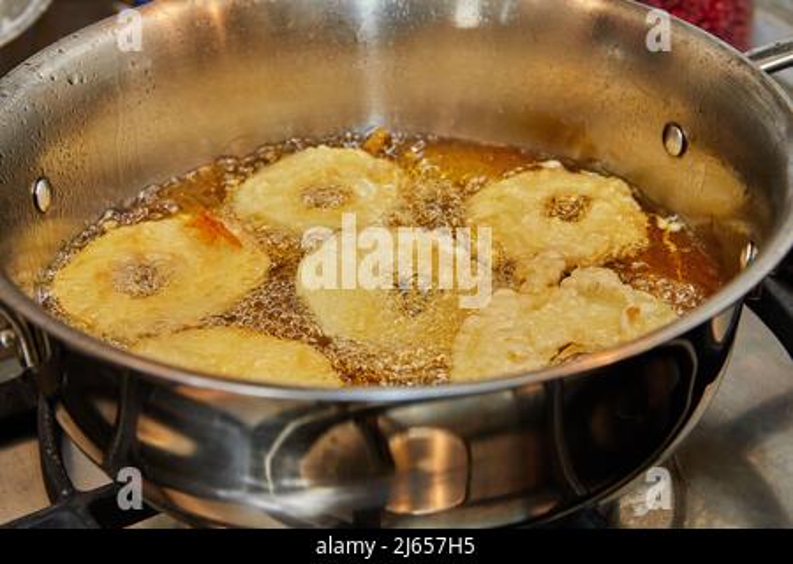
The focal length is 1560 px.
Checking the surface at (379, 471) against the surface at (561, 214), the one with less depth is the surface at (379, 471).
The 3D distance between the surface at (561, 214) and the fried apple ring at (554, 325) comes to 9.0 cm.
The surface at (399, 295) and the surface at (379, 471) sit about 12.9 cm from each other.
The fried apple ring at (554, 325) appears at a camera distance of 56.8 cm.
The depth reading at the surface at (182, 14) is 64.7 cm.
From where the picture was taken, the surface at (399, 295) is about 59.9 cm away.
